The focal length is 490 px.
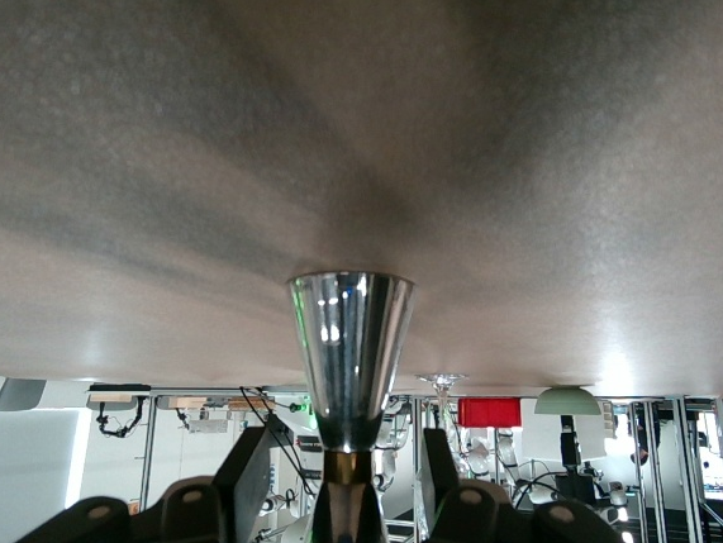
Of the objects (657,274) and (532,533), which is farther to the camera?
(657,274)

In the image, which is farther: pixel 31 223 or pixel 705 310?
pixel 705 310

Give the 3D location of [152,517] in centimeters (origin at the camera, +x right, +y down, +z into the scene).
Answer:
(-4.9, 5.8, 11.4)

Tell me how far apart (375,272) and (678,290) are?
0.314 ft

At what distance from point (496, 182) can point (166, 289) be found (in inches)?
4.54

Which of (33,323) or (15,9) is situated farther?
(33,323)

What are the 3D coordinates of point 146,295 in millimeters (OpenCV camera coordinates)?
(-73, 8, 168)

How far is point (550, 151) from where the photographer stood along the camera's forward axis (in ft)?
0.227

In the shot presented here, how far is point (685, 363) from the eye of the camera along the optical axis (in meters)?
0.416

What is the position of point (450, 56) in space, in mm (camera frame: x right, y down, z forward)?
(9, -22, 51)

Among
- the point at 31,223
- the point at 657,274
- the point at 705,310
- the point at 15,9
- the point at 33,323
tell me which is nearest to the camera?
the point at 15,9

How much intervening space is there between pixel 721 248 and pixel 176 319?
0.195 meters

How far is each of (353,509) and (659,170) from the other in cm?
10.8

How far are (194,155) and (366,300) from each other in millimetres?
74

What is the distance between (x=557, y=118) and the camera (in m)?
0.061

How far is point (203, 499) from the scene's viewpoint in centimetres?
11.4

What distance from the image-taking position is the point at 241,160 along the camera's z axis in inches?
2.89

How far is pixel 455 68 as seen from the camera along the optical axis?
0.174 ft

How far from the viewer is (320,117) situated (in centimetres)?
6.2

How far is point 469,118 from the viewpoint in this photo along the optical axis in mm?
62

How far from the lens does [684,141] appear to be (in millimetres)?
66

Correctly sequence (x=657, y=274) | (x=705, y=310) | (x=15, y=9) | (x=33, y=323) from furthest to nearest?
(x=33, y=323) → (x=705, y=310) → (x=657, y=274) → (x=15, y=9)

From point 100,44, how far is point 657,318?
0.692 feet
